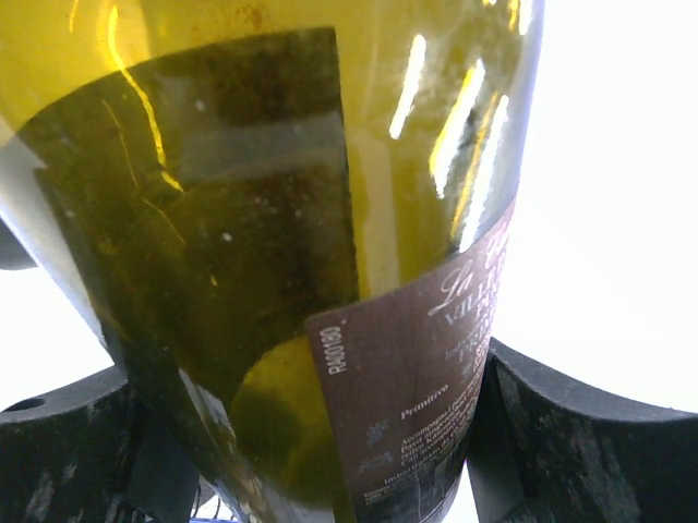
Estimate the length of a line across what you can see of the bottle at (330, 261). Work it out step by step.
Physical span ≈ 6.9 cm
Endpoints: (38, 261), (502, 261)
Span in pixels = 502 - 38 = 464 px
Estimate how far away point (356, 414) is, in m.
0.065
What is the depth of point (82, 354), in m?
0.437
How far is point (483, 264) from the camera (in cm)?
6.4
